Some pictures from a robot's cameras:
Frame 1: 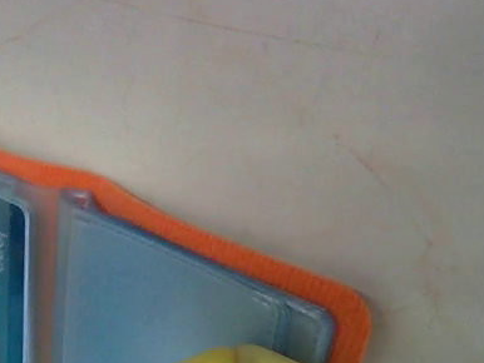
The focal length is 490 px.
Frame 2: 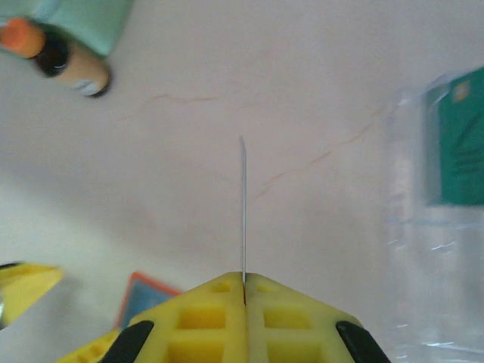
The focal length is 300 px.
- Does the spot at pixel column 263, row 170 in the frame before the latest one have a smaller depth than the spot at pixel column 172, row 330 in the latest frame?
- No
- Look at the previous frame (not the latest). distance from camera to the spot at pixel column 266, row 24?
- ~9.3 centimeters
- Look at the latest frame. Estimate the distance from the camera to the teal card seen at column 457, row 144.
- ~19.0 centimeters
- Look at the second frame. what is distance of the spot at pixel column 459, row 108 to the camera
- ~19.1 centimeters
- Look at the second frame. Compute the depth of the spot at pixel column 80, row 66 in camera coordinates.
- ~30.1 centimeters
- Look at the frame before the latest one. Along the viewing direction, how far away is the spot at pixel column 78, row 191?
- ~12.0 centimeters
